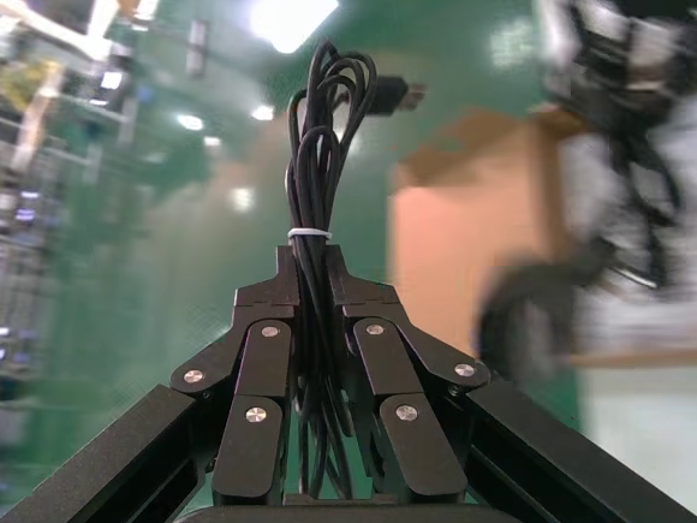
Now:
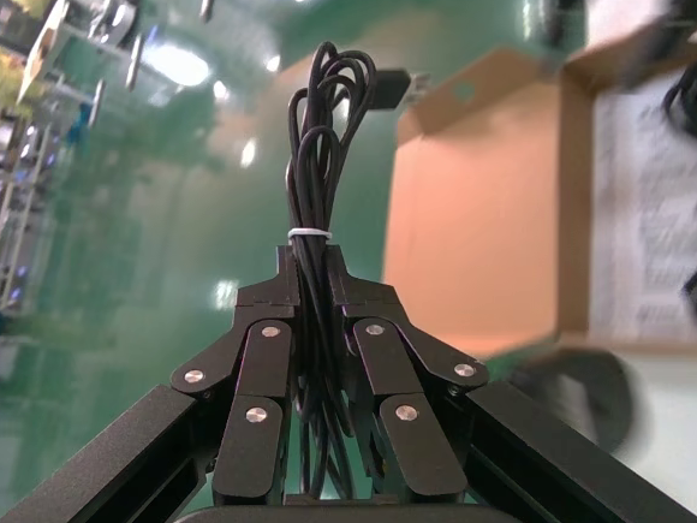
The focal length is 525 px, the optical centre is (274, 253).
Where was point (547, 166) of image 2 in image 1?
[526, 205]
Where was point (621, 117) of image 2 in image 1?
[586, 157]
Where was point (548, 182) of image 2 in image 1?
[529, 219]
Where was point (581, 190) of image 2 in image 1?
[558, 224]
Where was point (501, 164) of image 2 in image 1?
[486, 205]
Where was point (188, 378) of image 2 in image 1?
on the gripper
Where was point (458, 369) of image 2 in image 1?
on the gripper
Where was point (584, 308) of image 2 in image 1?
[574, 328]
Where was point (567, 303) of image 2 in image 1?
[558, 325]
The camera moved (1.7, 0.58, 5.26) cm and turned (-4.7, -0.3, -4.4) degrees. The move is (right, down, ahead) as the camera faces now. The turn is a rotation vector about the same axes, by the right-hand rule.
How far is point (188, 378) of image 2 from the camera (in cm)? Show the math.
In image 1: it moves with the camera, so can't triangulate
Estimated depth: about 10.7 cm
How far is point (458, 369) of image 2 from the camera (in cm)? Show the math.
In image 1: it moves with the camera, so can't triangulate
Estimated depth: about 10.9 cm
